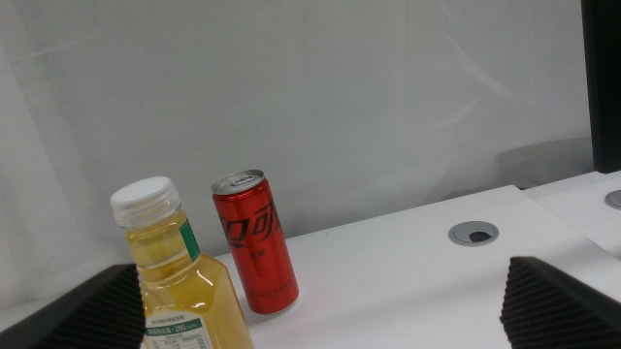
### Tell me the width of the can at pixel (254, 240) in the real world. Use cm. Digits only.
5.4

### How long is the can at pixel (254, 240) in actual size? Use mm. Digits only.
150

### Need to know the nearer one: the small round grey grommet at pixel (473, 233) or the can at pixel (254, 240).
can

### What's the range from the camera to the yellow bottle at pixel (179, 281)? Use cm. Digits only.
28.8

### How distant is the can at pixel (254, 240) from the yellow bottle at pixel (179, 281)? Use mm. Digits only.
144

